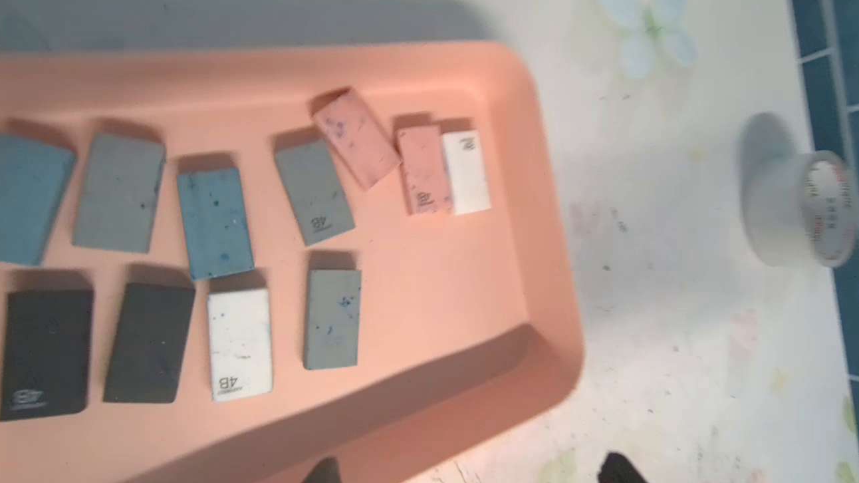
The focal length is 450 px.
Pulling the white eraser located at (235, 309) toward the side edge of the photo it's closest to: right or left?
left

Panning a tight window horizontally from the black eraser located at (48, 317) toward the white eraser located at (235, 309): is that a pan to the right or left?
right

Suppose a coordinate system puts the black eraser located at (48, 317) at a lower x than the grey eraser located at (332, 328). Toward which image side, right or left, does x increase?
right

